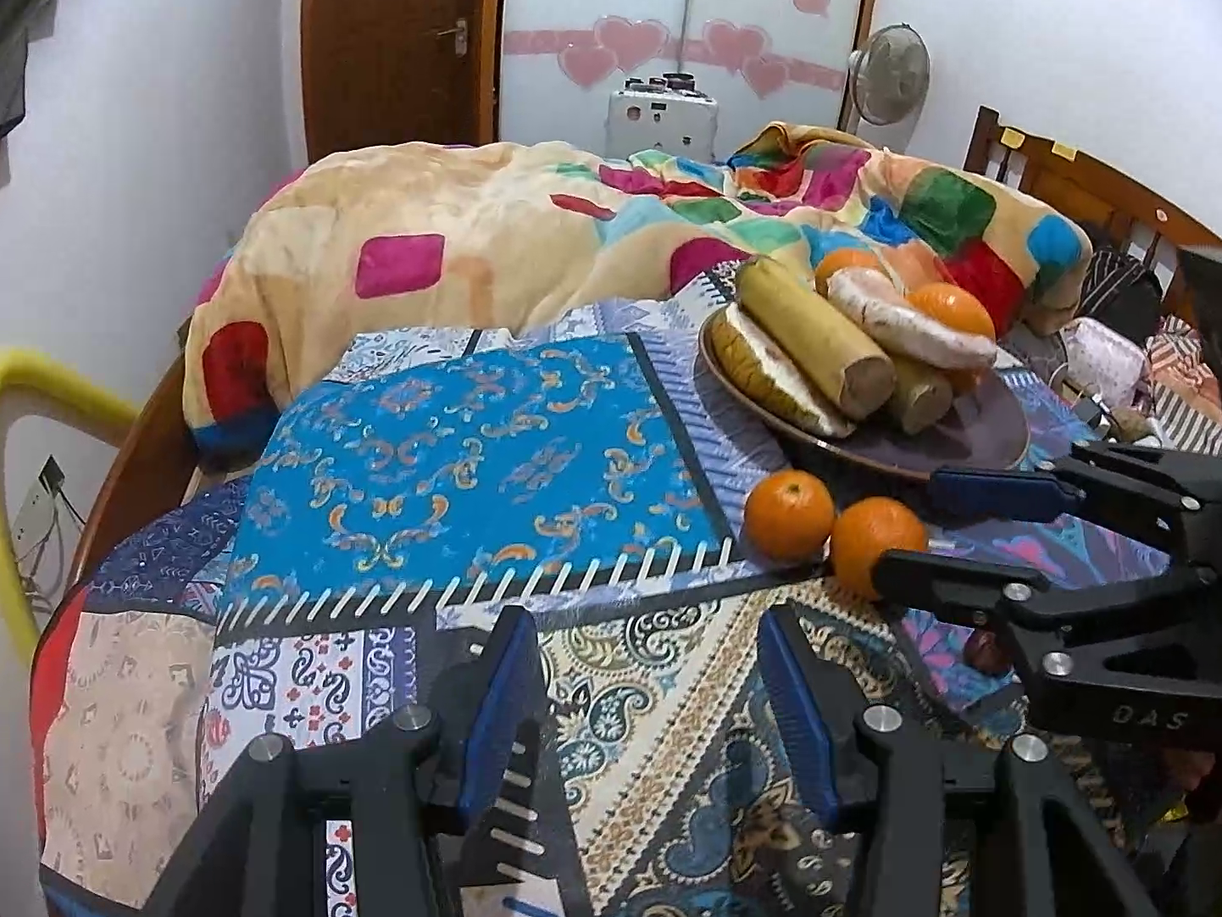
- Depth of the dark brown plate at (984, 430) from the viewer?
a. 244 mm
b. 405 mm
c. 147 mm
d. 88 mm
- a. 244 mm
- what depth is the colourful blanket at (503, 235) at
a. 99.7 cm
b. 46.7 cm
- b. 46.7 cm
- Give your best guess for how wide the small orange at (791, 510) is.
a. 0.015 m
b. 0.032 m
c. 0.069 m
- b. 0.032 m
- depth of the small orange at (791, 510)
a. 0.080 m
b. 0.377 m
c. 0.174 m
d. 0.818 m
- c. 0.174 m
